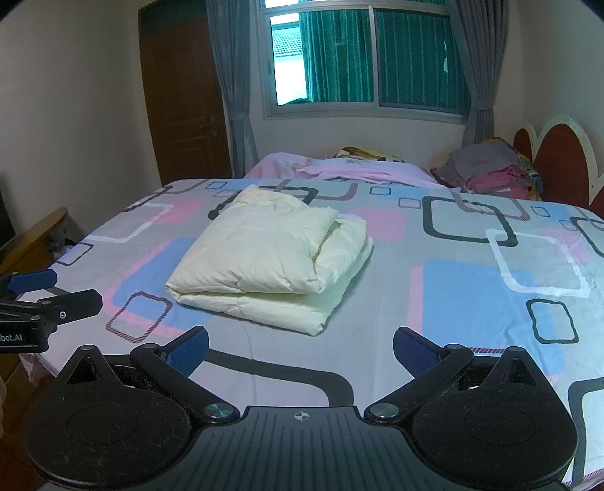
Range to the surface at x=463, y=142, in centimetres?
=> 173.3
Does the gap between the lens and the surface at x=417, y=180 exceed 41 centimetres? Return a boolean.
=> True
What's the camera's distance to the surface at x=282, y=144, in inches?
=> 83.8
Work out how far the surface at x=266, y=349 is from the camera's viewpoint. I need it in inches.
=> 12.0
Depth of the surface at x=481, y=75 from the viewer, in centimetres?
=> 137.7
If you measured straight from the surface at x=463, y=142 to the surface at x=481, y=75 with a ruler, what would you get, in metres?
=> 0.562
